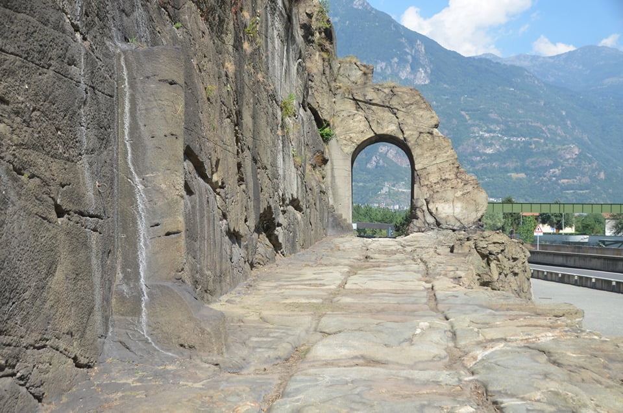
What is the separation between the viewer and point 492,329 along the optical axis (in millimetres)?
4812

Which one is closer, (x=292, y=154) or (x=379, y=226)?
(x=292, y=154)

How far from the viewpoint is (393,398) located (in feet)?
10.4

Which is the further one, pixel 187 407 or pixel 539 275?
pixel 539 275

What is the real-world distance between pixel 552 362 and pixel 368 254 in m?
9.16

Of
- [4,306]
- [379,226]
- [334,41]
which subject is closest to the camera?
[4,306]

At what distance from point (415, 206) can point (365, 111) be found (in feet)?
13.5

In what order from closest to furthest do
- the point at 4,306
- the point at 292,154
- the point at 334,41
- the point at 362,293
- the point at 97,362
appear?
the point at 4,306 < the point at 97,362 < the point at 362,293 < the point at 292,154 < the point at 334,41

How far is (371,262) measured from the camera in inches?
445

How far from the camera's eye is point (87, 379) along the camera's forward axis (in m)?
3.43

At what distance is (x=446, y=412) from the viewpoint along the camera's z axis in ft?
9.77

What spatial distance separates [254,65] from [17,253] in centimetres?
725

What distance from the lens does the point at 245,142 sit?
8539mm

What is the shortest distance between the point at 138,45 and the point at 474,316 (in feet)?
11.2

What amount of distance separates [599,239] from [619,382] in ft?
192

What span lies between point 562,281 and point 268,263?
21284 mm

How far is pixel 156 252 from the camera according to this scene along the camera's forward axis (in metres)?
4.34

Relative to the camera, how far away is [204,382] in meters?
3.46

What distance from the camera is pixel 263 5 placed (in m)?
10.9

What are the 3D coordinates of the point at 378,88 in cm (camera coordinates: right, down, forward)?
(260, -460, 2517)

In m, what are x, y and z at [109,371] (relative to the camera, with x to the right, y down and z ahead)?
(-1.13, 0.92, 3.60)

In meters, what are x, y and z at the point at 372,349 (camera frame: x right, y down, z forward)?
(0.41, 0.95, 4.29)
